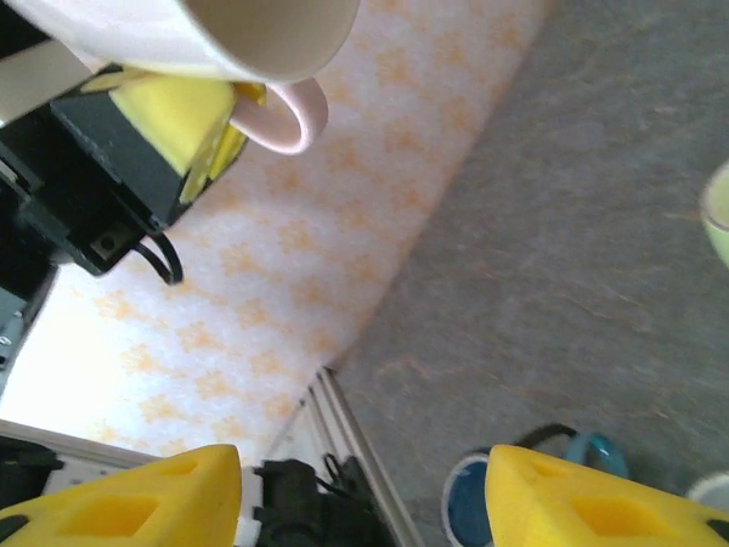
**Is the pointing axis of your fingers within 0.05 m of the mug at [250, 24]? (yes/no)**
no

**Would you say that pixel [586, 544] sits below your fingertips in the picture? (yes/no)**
Yes.

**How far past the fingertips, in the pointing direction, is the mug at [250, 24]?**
Close to 9.2 cm.

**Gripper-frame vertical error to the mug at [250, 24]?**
Move the gripper 8.1 cm up.

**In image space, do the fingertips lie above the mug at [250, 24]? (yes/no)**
No.

